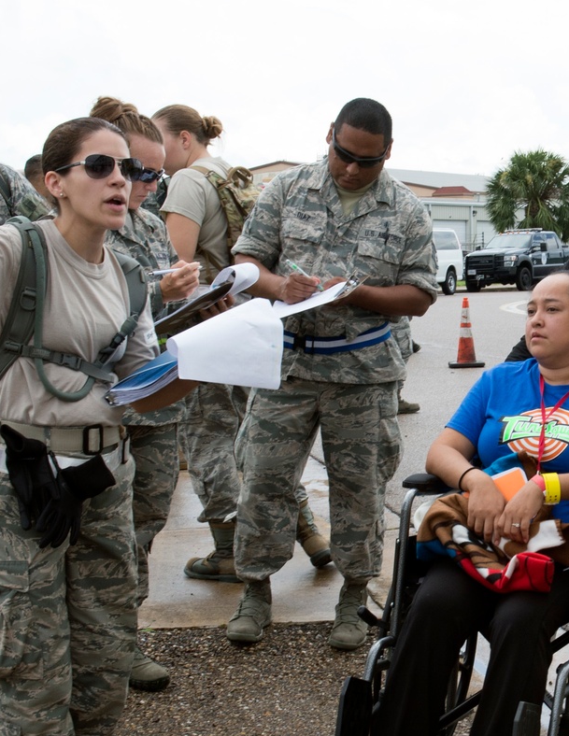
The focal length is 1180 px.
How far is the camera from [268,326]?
130 inches

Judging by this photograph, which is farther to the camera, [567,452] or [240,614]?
[240,614]

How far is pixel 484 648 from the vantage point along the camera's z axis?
4.95 meters

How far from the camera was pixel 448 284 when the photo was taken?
35.3m

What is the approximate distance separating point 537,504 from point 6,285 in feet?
5.18

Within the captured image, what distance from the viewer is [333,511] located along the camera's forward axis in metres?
5.00

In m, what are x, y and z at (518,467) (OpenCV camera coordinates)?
(0.71, 0.30, 3.56)

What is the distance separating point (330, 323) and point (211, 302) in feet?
4.93

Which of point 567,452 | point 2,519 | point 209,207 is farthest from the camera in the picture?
point 209,207

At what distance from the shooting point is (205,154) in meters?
5.91

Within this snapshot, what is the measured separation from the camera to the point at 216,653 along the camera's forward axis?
16.0ft

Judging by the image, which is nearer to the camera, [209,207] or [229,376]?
[229,376]

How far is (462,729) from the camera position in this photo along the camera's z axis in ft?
13.4

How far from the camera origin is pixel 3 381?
303 centimetres

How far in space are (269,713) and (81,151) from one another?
2237 millimetres

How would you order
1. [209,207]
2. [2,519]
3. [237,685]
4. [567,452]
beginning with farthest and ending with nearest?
[209,207] > [237,685] > [567,452] > [2,519]

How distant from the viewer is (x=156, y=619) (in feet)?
17.4

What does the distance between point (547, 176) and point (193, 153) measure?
53005mm

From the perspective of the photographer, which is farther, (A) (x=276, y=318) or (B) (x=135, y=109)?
(B) (x=135, y=109)

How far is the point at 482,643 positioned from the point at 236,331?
2492mm

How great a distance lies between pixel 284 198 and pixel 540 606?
2.24 m

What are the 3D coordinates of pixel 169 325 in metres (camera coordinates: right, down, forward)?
(-0.33, -0.12, 3.41)

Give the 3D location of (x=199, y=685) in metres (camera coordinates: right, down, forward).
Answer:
(-0.33, 1.23, 4.55)
